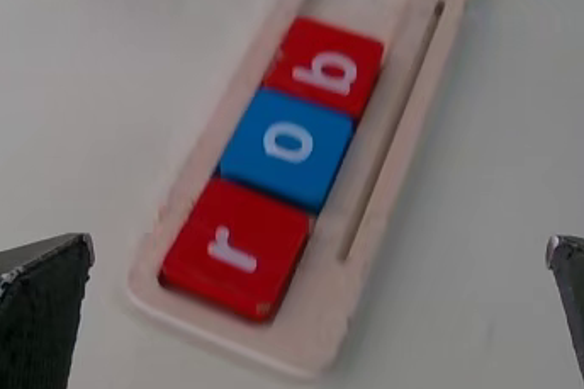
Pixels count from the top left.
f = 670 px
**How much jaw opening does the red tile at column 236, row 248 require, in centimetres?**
3.1 cm

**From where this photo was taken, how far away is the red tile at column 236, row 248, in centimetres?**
17.4 cm

